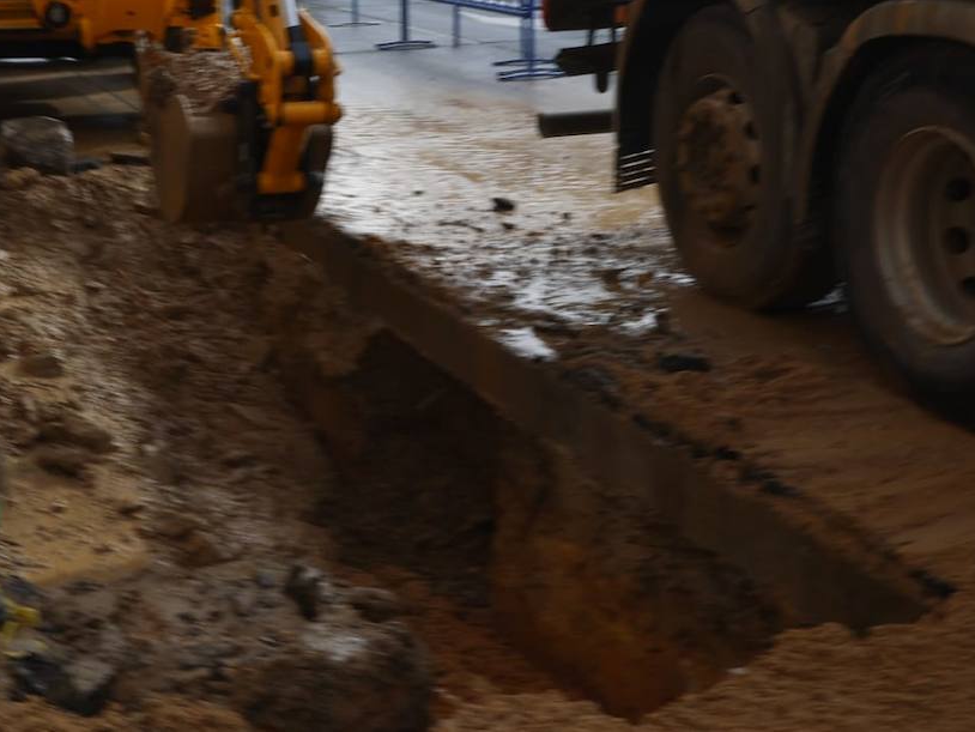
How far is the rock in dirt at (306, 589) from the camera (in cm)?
573.0
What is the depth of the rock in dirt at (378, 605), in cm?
582.4
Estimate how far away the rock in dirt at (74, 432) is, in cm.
698.8
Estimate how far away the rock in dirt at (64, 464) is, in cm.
678.9
